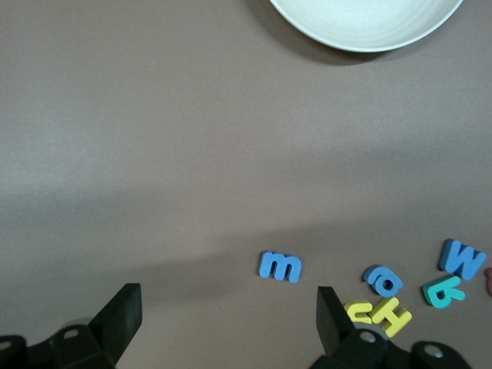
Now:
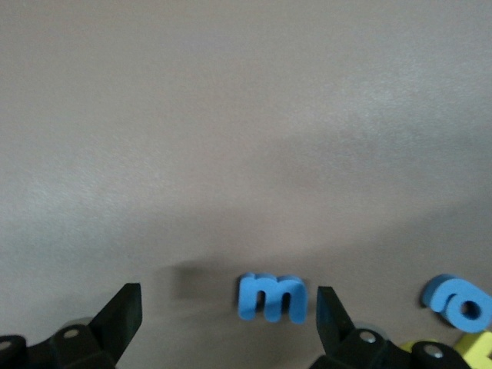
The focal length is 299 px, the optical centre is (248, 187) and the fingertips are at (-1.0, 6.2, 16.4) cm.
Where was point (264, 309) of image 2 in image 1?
[275, 272]
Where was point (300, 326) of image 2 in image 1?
[293, 284]
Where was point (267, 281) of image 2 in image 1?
[279, 256]
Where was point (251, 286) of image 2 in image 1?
[269, 258]
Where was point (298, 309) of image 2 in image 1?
[295, 274]
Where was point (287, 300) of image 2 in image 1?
[289, 268]
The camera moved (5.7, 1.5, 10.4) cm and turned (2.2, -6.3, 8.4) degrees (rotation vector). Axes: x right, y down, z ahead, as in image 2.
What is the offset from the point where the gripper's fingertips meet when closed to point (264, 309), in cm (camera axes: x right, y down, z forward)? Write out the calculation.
In image 1: (275, 272)
Lens distortion: small
With the camera's turn undone = (275, 272) rotated by (-2.2, 6.3, -8.4) degrees = (322, 279)
Parallax in x = 322 − 264 = 58 px
Pixels from centre = 322 − 248 = 74 px
Depth = (focal length × move right − pixels from centre × move ahead) ÷ parallax = (299 × 5.7 − 74 × 10.4) ÷ 58 = (1704.3 − 769.6) ÷ 58 = 934.7 ÷ 58 = 16.1 cm
Right of the camera = (x − centre x) × depth ÷ focal length = (264 − 248) × 16.1 ÷ 299 = 0.9 cm
Down from the camera = (y − centre y) × depth ÷ focal length = (309 − 187) × 16.1 ÷ 299 = 6.6 cm
From the fingertips = (right, down, depth) − fingertips = (0.9, 6.6, 16.1) − (-1.0, 6.2, 16.4) = (1.9, 0.4, -0.3) cm
Between the fingers? yes
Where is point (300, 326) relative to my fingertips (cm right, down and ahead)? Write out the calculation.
In image 1: (293, 284)
Lens distortion: small
With the camera's turn undone = (293, 284) rotated by (-2.2, 6.3, -8.4) degrees = (343, 289)
Parallax in x = 343 − 300 = 43 px
Pixels from centre = 343 − 248 = 95 px
Depth = (focal length × move right − pixels from centre × move ahead) ÷ parallax = (299 × 5.7 − 95 × 10.4) ÷ 43 = (1704.3 − 988) ÷ 43 = 716.3 ÷ 43 = 16.7 cm
Right of the camera = (x − centre x) × depth ÷ focal length = (300 − 248) × 16.7 ÷ 299 = 2.9 cm
Down from the camera = (y − centre y) × depth ÷ focal length = (326 − 187) × 16.7 ÷ 299 = 7.8 cm
From the fingertips = (right, down, depth) − fingertips = (2.9, 7.8, 16.7) − (-1.0, 6.2, 16.4) = (3.9, 1.6, 0.3) cm
Between the fingers? maybe
